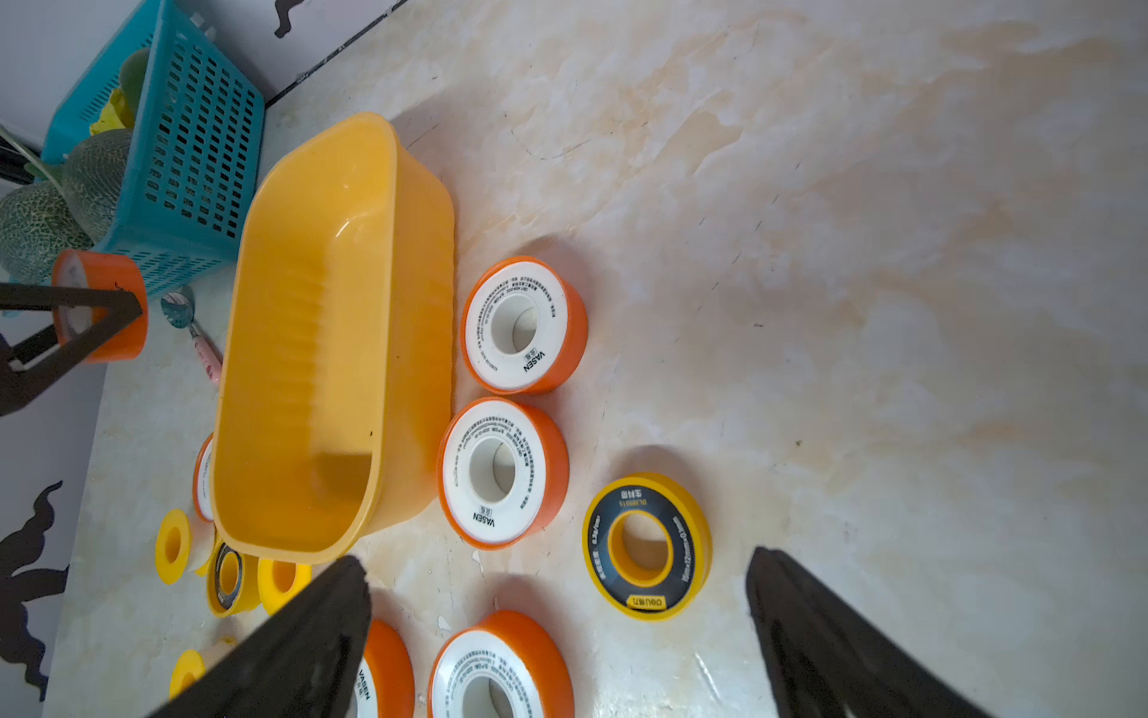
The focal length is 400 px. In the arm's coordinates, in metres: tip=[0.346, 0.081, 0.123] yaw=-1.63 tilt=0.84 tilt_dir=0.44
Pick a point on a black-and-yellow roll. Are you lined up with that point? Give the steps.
Black-and-yellow roll: pixel (689, 539)
Going straight down, the gripper lands at: (666, 523)
Error right in the picture ~ 0.009 m
Error up in the picture ~ -0.005 m
Picture right, in the arm's axes = (cos(yaw), sin(yaw)) = (cos(-1.63), sin(-1.63)) = (-0.059, -0.998)
Picture up, in the arm's axes = (-sin(yaw), cos(yaw)) = (0.998, -0.059)
Move = error right * picture right + error up * picture up = 0.009 * (-0.059, -0.998) + (-0.005) * (0.998, -0.059) = (-0.006, -0.009) m
Target = tip + move = (0.346, 0.081) + (-0.006, -0.009) = (0.340, 0.072) m
Length of the move = sqrt((-0.006)**2 + (-0.009)**2) = 0.011 m
Lined up (within 0.02 m)? 0.011 < 0.02, so yes
